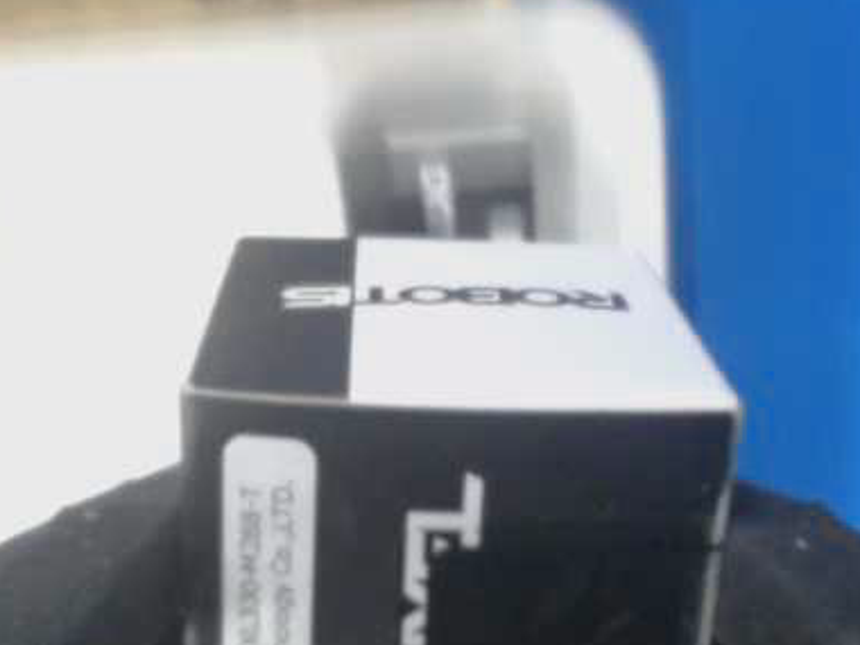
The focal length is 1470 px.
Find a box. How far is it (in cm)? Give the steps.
Pixel: (458, 449)
Edge pixels: (188, 577), (716, 577)
Span in pixels = 716 - 188 = 528 px
True span: about 4.2 cm
Depth = focal length * true span / span in pixels = 1470 * 4.2 / 528 = 11.7 cm
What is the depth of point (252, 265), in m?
0.140
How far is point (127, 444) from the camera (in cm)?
41.0
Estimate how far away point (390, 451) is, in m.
0.112
